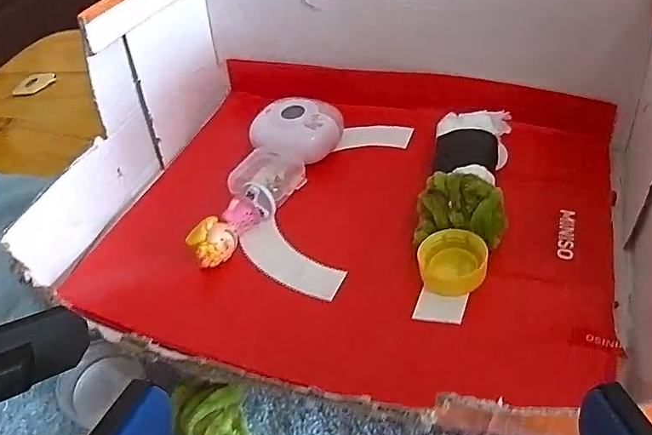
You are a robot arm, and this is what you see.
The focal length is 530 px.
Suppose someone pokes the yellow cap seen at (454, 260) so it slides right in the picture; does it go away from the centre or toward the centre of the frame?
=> away from the centre
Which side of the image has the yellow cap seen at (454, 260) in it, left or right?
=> right
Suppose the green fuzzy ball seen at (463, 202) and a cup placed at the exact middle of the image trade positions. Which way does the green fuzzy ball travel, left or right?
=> left
